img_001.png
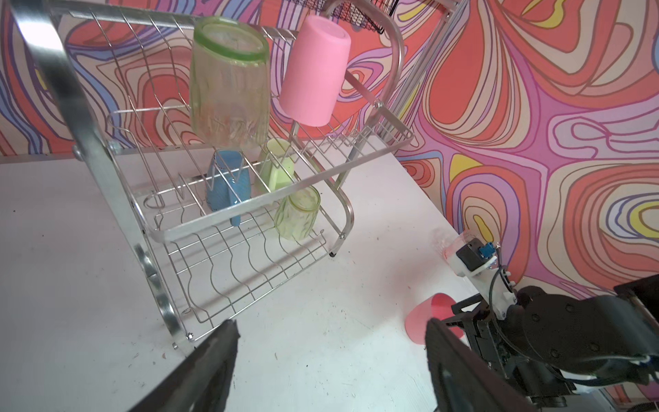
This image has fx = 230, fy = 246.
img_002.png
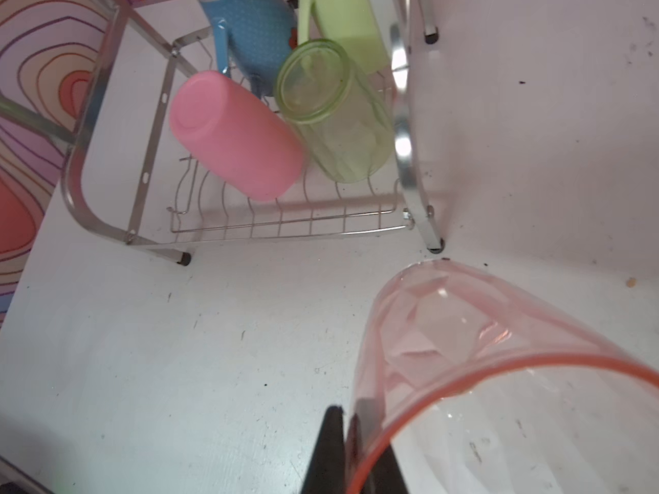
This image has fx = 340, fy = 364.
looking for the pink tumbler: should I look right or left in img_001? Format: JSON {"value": "right"}
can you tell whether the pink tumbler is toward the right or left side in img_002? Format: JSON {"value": "left"}
